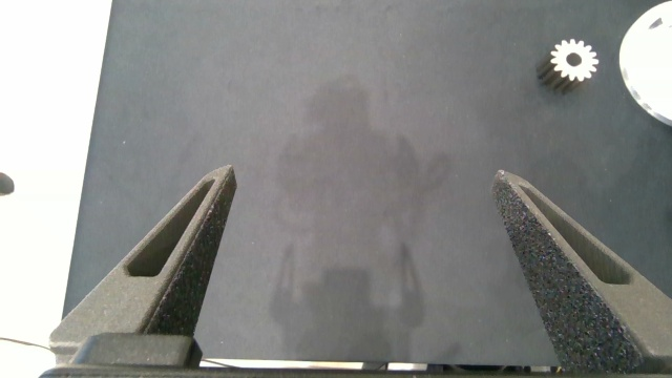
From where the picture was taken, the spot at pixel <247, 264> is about 0.31 meters away.
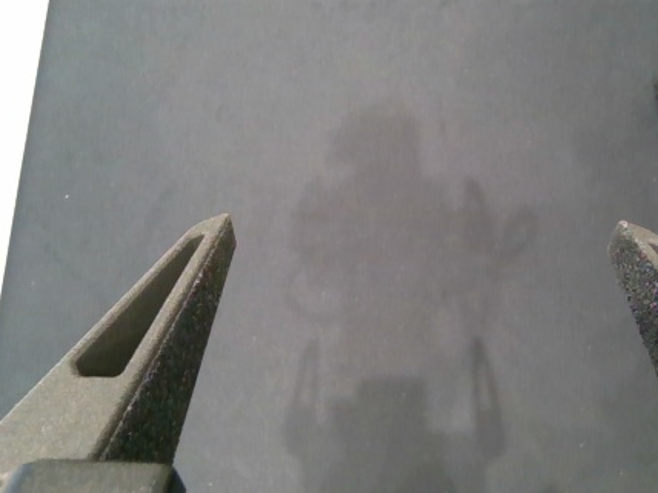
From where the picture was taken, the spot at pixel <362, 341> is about 0.31 meters away.
